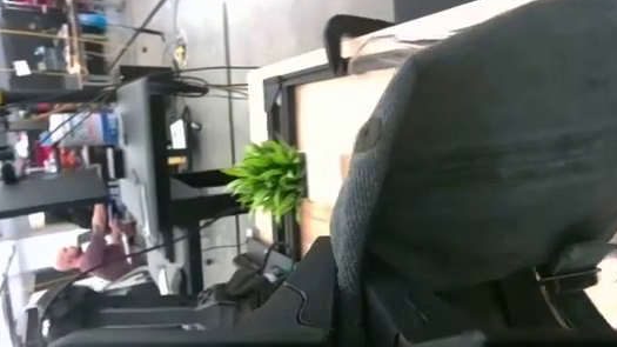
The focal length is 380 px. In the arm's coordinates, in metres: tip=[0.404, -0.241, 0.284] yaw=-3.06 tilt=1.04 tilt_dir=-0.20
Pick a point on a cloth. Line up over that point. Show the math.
Cloth: pixel (518, 133)
Going straight down, the gripper lands: right of the picture
Offset right in the picture ≈ 0.020 m, after correcting for the viewing angle (in raw pixels, the point is left of the landing spot)
Offset up in the picture ≈ 0.033 m
Picture right, in the arm's axes = (cos(yaw), sin(yaw)) = (cos(-3.06), sin(-3.06)) = (-0.997, -0.082)
Picture up, in the arm's axes = (-sin(yaw), cos(yaw)) = (0.082, -0.997)
Move = offset right * picture right + offset up * picture up = 0.020 * (-0.997, -0.082) + 0.033 * (0.082, -0.997) = (-0.017, -0.035) m
New position = tip + move = (0.404, -0.241) + (-0.017, -0.035) = (0.387, -0.276) m
Distance to move = sqrt((-0.017)^2 + (-0.035)^2) = 0.039 m
Already lined up (within 0.02 m)? 0.039 >= 0.02, so no
